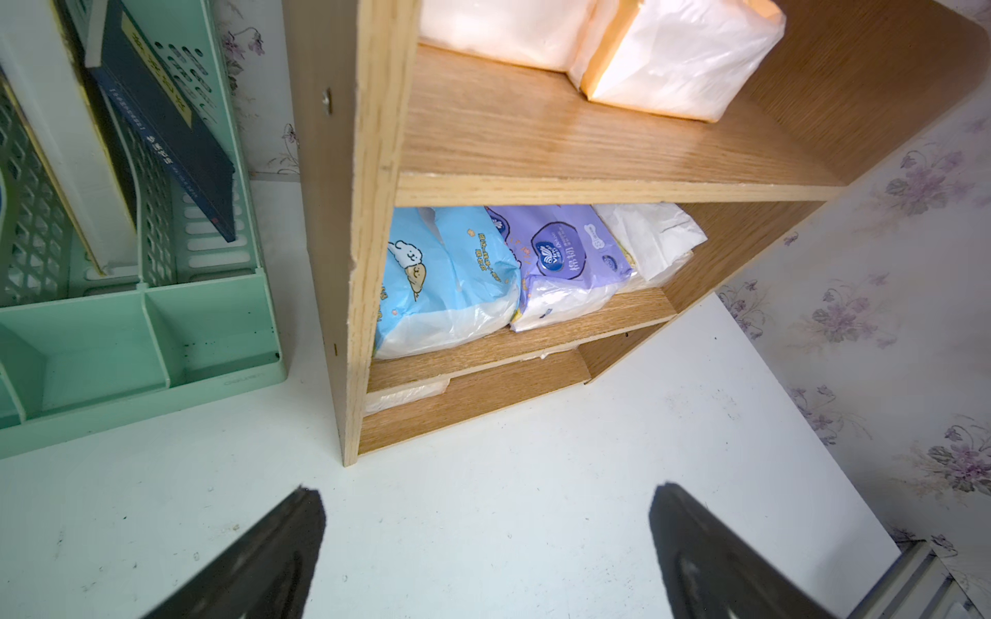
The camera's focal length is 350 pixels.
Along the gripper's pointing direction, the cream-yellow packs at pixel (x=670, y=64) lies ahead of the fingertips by 11.6 cm.
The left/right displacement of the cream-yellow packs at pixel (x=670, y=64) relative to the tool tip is 7.8 cm to the right.
